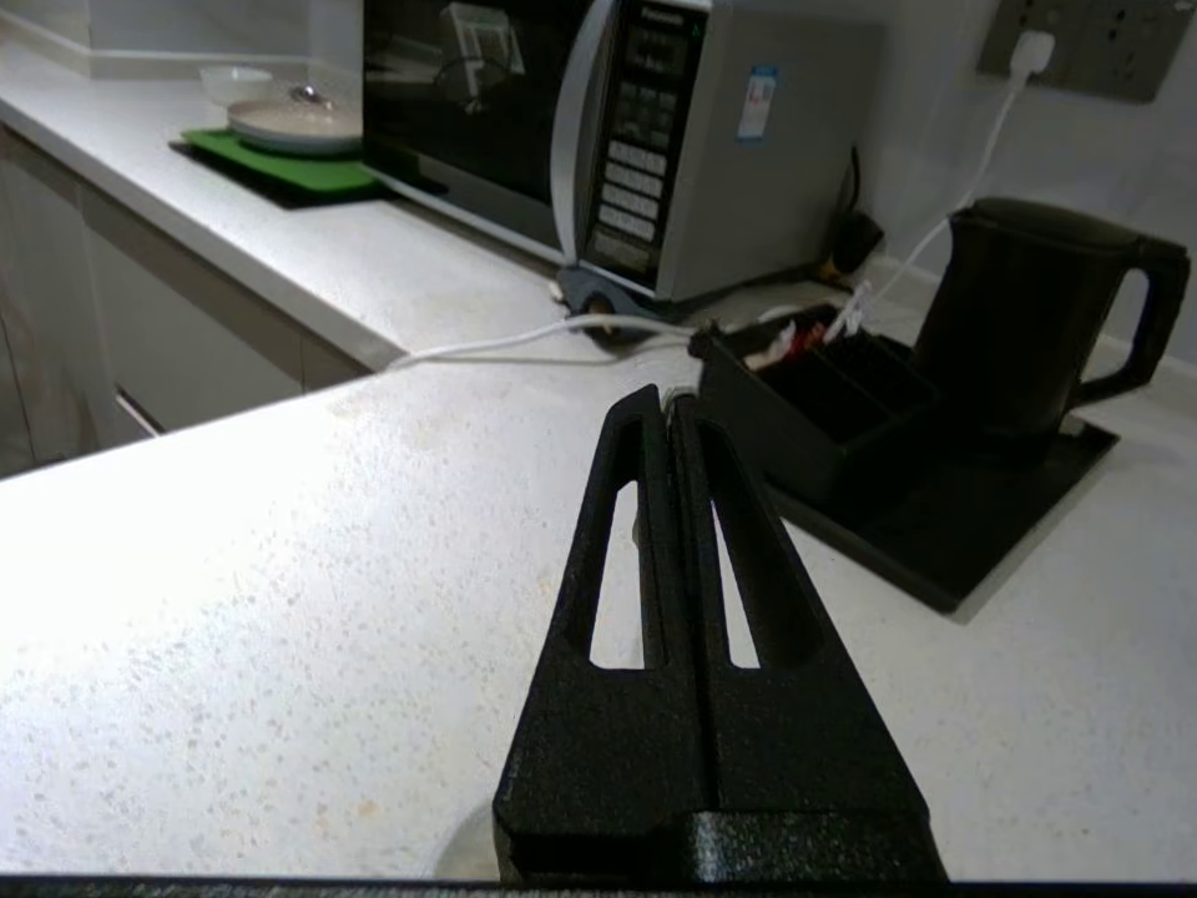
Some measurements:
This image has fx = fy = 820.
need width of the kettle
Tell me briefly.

Width-wise, the kettle comes in at 7.2 inches.

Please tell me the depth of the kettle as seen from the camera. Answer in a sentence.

The camera's distance to the kettle comes out to 23.3 inches.

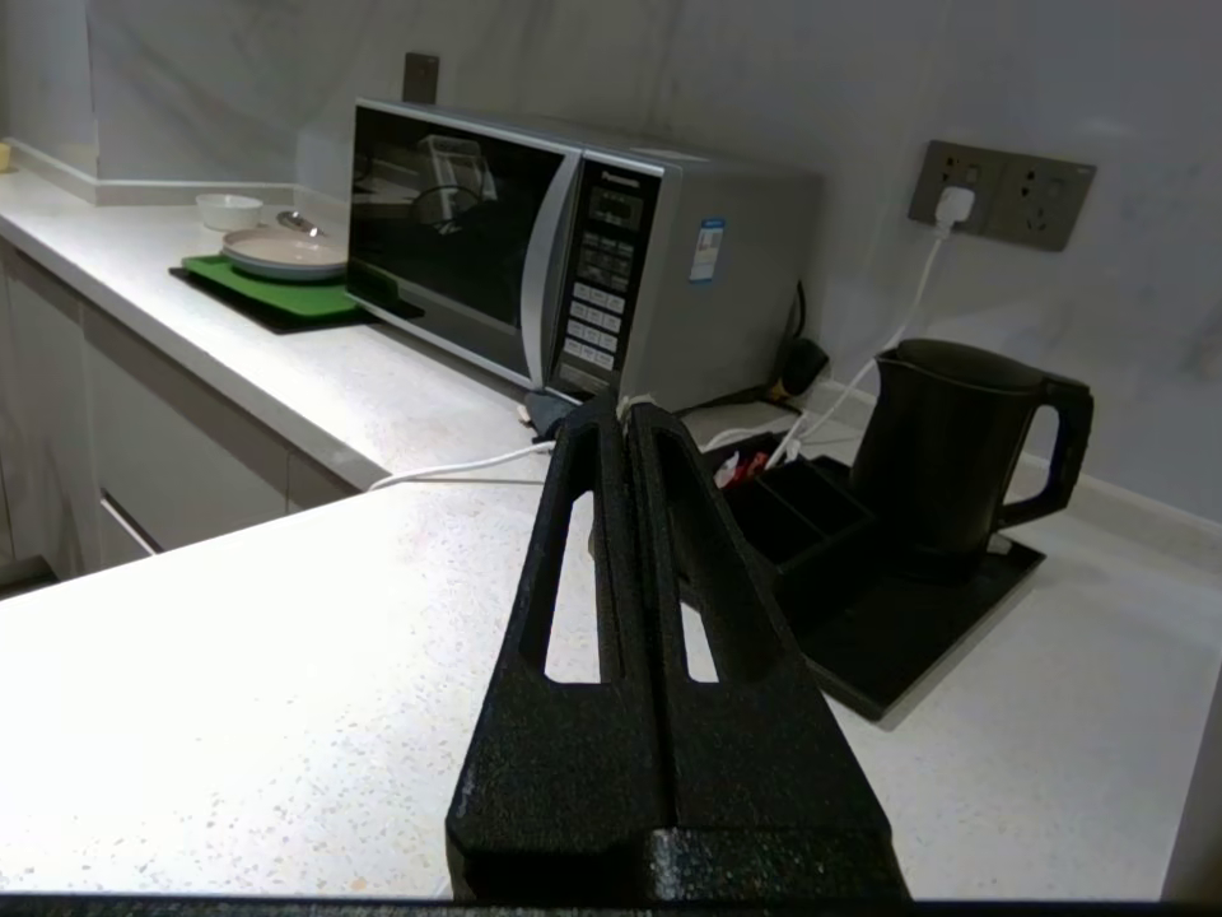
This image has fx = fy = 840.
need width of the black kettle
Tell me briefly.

Width-wise, the black kettle comes in at 7.2 inches.

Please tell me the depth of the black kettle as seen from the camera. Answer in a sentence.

The camera's distance to the black kettle comes out to 26.6 inches.

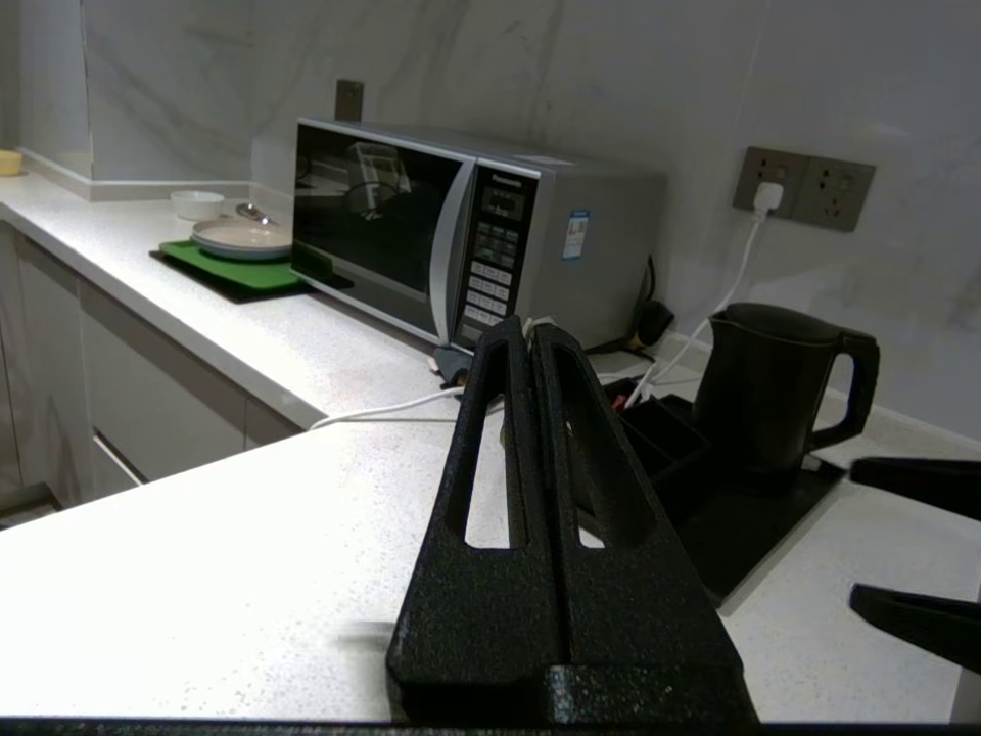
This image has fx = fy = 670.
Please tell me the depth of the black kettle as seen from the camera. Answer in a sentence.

The camera's distance to the black kettle comes out to 27.3 inches.

